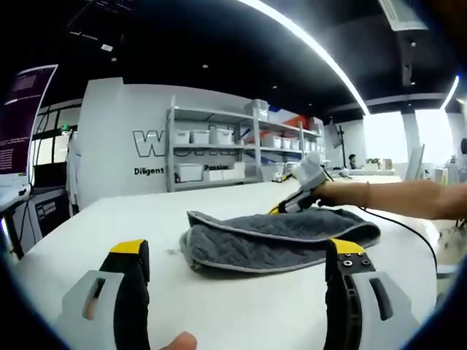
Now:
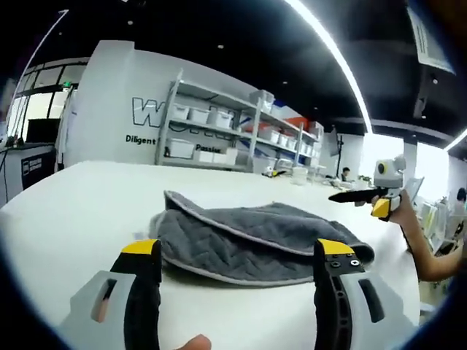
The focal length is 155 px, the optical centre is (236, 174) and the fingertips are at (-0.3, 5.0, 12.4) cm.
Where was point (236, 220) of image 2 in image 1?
[250, 223]
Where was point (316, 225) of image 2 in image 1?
[322, 215]
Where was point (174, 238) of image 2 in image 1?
[203, 245]
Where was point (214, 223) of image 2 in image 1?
[231, 229]
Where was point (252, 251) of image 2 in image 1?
[267, 245]
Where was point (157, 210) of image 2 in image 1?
[183, 230]
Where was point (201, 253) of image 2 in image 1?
[226, 253]
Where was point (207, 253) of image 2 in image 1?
[230, 252]
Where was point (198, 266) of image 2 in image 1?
[224, 262]
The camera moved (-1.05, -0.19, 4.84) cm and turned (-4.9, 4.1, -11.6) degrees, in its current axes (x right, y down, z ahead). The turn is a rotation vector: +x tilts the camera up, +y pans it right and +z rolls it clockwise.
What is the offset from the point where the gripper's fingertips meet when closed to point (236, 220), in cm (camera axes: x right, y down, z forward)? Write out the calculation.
Same point in image 1: (250, 223)
Lens distortion: too large to triangulate
Estimated depth ~ 20.5 cm
Right of the camera ~ 0.1 cm
Down from the camera ~ 6.4 cm
From the fingertips = (right, down, depth) - fingertips = (0.1, 6.4, 20.5) - (-0.3, 5.0, 12.4) = (0.4, 1.4, 8.1) cm
Is that point where the fingertips would close? no
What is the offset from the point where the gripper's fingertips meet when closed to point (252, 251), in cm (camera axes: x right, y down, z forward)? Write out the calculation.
Same point in image 1: (267, 245)
Lens distortion: small
With the camera's turn undone = (267, 245) rotated by (4.9, -4.1, 11.6) degrees = (242, 233)
Shift in y = 233 - 251 = -18 px
Pixels from centre = 233 - 174 = 59 px
Depth = (focal length * move down - pixels from centre * move ahead) / shift = (155 * (-0.19) - 59 * 4.84) / (-18) = (-29.45 - 285.56) / (-18) = -315.01 / (-18) = 17.5 cm
Right of the camera ~ 2.1 cm
Down from the camera ~ 9.6 cm
From the fingertips = (right, down, depth) - fingertips = (2.1, 9.6, 17.5) - (-0.3, 5.0, 12.4) = (2.4, 4.6, 5.1) cm
Is that point where the fingertips would close? no
